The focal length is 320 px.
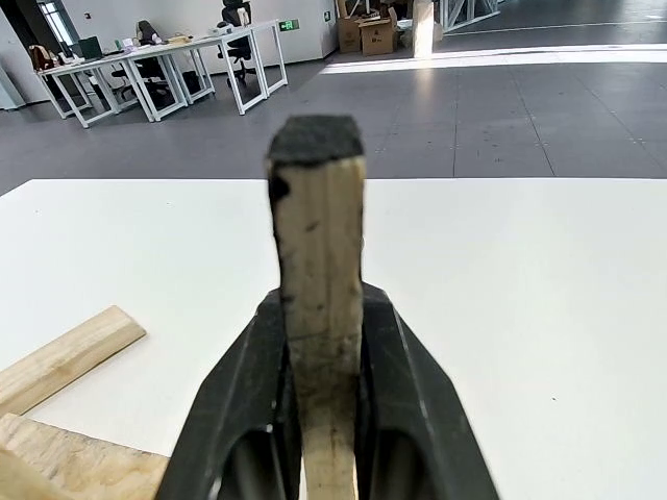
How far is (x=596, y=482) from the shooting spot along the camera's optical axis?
14.8cm

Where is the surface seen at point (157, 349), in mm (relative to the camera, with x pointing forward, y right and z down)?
(247, -133, 61)

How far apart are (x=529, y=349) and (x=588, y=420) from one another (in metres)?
0.045

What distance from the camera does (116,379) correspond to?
23.2 centimetres

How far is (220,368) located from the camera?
0.213 ft

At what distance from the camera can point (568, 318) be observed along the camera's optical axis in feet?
0.690

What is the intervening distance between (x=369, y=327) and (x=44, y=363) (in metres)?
0.273

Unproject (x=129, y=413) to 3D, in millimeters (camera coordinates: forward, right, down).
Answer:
(211, -133, 95)

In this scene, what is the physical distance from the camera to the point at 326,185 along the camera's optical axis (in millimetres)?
60

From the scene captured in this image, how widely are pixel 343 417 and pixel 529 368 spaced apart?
0.172 meters

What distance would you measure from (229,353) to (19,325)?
0.360 metres

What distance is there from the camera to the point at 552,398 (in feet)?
0.577

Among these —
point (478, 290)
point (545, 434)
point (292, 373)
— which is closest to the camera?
point (292, 373)

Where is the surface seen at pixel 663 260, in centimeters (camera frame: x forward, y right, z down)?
(23.1, 24.7, -0.7)

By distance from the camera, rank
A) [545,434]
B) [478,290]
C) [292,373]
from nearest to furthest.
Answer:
[292,373], [545,434], [478,290]

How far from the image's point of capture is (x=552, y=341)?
20.0 centimetres

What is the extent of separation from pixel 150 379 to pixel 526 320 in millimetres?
266

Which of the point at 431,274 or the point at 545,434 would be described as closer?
the point at 545,434

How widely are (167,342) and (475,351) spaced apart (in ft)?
0.744

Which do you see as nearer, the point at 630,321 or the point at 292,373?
the point at 292,373

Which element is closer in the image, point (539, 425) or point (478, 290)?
point (539, 425)

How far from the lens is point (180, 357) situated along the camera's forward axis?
0.237 meters

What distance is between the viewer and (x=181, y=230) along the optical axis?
1.234 ft
